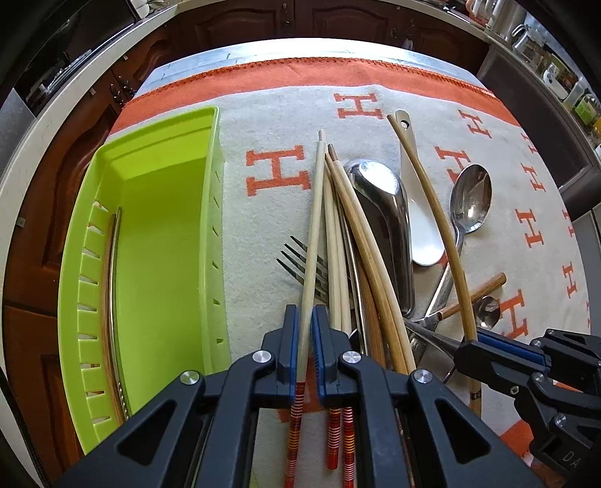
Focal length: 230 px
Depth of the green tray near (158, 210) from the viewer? 152 mm.
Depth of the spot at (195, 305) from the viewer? 131 mm.
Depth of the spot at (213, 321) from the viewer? 100 mm.
